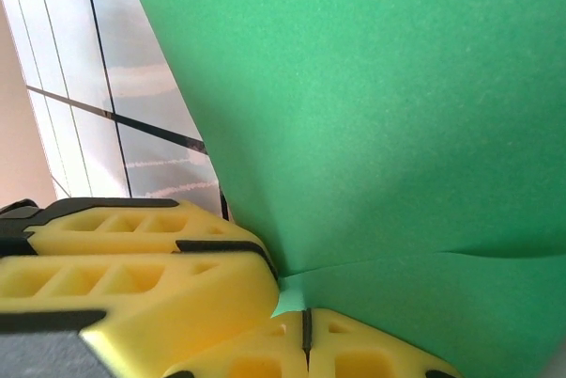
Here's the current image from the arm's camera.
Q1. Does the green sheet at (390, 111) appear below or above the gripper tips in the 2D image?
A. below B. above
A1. B.

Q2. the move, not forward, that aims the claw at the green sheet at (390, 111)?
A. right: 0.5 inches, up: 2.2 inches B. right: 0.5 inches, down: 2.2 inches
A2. A.

